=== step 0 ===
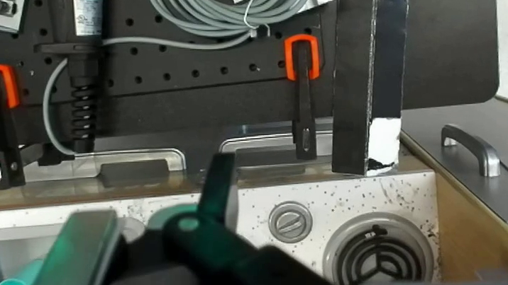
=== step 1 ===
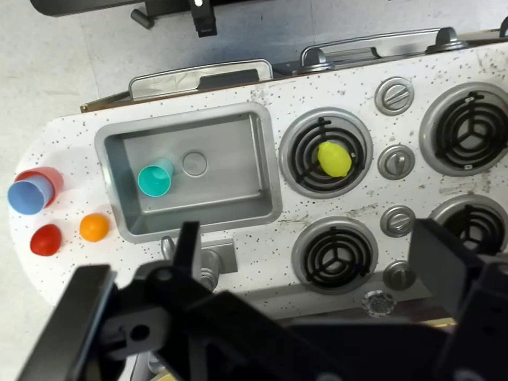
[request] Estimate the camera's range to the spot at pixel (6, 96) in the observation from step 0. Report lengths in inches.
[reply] around 18.3 in
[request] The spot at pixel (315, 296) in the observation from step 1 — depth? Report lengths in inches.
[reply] around 24.8 in
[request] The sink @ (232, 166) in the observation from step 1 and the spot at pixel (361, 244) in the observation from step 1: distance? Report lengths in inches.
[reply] around 9.2 in
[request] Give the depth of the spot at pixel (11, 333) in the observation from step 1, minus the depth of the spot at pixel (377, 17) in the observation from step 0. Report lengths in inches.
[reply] 33.8 in
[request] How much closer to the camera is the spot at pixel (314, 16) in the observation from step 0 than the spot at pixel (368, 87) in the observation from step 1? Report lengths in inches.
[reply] 3.5 in
